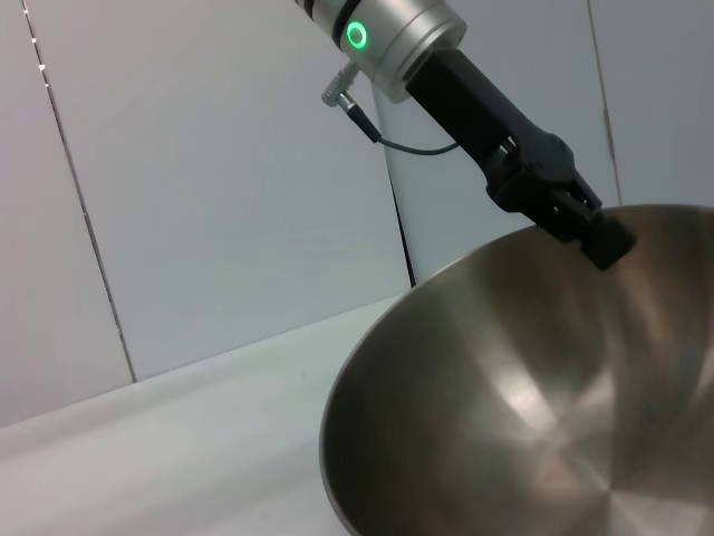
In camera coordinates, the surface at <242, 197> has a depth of 87.2 cm.
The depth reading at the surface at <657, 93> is 57.2 cm.
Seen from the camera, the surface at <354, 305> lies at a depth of 96.5 cm.
